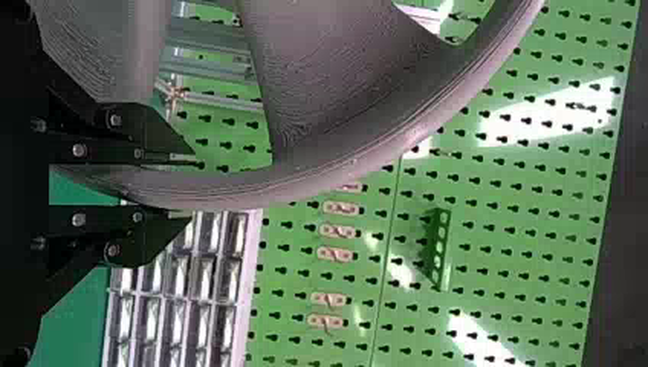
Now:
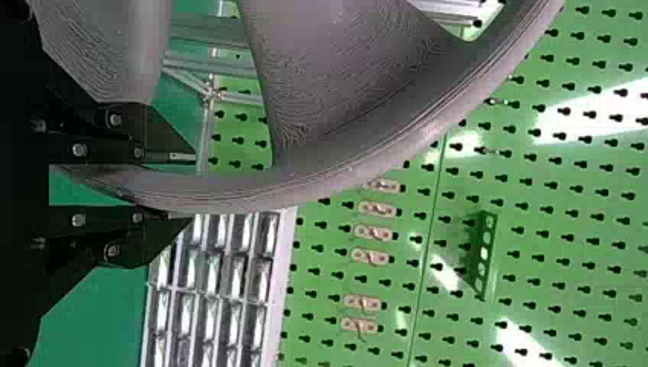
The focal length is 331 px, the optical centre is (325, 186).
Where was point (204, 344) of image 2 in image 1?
[171, 349]
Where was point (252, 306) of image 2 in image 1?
[222, 307]
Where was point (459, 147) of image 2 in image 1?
[416, 149]
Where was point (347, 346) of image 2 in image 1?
[314, 342]
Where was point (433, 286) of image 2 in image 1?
[394, 280]
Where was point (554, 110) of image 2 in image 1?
[496, 116]
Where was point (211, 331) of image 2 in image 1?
[179, 334]
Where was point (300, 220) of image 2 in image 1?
[266, 221]
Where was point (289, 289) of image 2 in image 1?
[256, 289]
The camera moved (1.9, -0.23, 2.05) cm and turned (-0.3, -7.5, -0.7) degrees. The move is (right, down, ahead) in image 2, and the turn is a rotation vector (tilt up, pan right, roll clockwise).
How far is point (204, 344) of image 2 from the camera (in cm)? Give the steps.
Match in image 1: (171, 349)
Lens distortion: small
Corrected for the turn = (171, 349) rotated by (0.3, 7.5, 0.7) degrees = (219, 337)
Disparity in x = 219 − 204 = 15 px
Pixels from centre = 219 − 325 = -106 px
Depth = (focal length × move right − pixels from centre × move ahead) / disparity = (331 × 1.9 − (-106) × 2.05) / 15 = (628.9 − (-217.3)) / 15 = 846.2 / 15 = 56.4 cm
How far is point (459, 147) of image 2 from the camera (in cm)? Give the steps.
Match in image 1: (416, 149)
Lens distortion: small
Corrected for the turn = (416, 149) rotated by (0.3, 7.5, 0.7) degrees = (465, 147)
Disparity in x = 465 − 459 = 6 px, too small to triangulate
Estimated depth ≈ 67.4 cm
